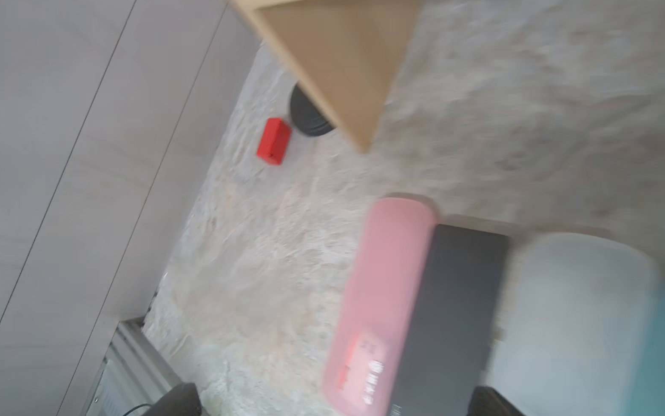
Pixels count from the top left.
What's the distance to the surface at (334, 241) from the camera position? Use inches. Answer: 14.2
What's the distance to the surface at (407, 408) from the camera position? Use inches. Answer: 9.7
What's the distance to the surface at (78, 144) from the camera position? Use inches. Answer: 18.3
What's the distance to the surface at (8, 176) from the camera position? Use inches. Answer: 16.3
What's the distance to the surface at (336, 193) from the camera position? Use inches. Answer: 15.0
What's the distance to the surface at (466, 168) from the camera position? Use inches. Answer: 11.9
